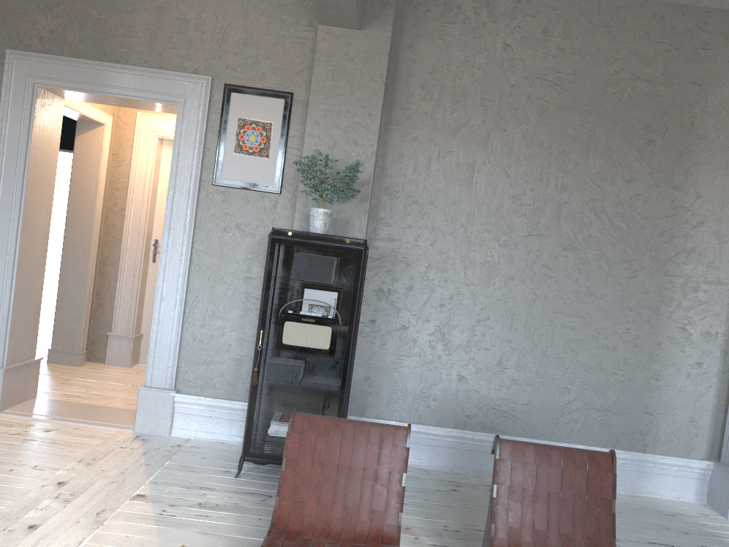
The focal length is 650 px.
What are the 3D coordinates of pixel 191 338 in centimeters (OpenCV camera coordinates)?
(-116, 44, 440)

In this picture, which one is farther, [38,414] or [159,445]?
[38,414]

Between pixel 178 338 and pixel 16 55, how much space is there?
83.8 inches

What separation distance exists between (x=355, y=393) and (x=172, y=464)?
1224 millimetres

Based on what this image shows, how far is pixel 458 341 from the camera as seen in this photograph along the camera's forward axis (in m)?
4.34

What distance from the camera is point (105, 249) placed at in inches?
245

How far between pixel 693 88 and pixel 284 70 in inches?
107

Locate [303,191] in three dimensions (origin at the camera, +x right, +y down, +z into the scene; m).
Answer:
(-0.39, -0.52, 4.14)

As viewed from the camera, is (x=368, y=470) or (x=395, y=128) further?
(x=395, y=128)

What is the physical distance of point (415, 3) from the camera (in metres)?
4.27

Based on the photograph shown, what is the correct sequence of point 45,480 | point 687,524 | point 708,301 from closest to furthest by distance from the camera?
point 45,480 < point 687,524 < point 708,301

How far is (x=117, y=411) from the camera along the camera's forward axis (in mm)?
4762

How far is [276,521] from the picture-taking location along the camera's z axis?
251 cm

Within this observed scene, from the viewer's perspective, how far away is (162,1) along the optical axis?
4331 mm

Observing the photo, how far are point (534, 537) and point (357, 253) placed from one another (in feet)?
5.95

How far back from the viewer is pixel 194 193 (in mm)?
4347

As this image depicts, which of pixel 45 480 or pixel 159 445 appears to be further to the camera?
pixel 159 445

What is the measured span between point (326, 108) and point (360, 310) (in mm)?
1296

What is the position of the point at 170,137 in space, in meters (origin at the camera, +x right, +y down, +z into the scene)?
(-1.83, -1.28, 6.19)

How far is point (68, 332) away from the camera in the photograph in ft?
19.7

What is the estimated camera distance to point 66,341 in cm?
602

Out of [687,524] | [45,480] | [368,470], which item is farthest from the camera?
[687,524]

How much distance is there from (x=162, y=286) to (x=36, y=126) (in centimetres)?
137
